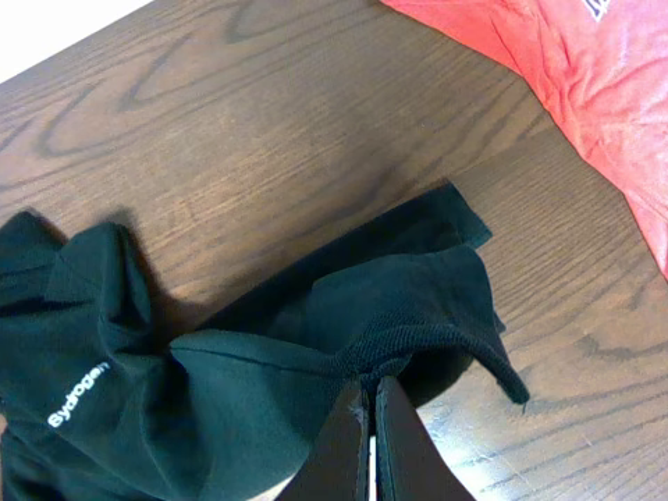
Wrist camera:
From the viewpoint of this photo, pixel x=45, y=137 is 20.3 inches away.
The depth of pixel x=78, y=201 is 19.4 inches.
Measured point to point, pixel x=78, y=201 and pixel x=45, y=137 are 3.5 inches apart.
